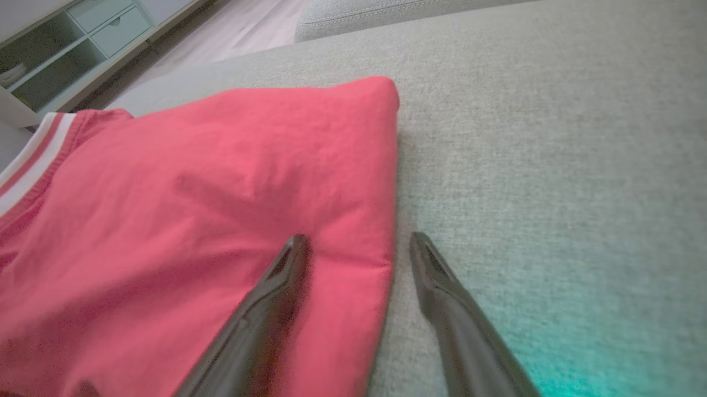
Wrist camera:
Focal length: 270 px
I'd like to know the distance between the point at column 398, row 261 and the garment near column 221, row 182.
=> about 0.071 m
I want to know how far the garment near column 221, row 182 is from the camera.
=> about 0.101 m
distance from camera to the point at column 395, row 69?
=> about 0.163 m
How far is the point at column 422, row 140 from where the picture was taken?
=> about 0.118 m
Which one is less deep in the scene, the point at column 398, row 261 or the point at column 461, row 86?
=> the point at column 398, row 261
is the point at column 176, row 20 behind the point at column 77, row 181 depth-wise
=> yes
is the camera less than 0.07 m away from the point at column 219, row 135
=> no
